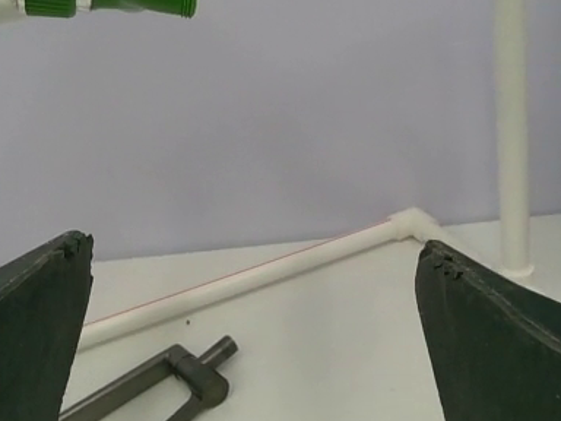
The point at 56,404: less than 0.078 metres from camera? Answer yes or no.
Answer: No
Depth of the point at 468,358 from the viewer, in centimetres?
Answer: Around 11.4 centimetres
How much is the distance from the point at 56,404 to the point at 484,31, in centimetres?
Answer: Around 63.2 centimetres
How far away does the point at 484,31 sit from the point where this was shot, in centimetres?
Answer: Around 63.9 centimetres
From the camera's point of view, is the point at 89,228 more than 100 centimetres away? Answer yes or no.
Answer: No
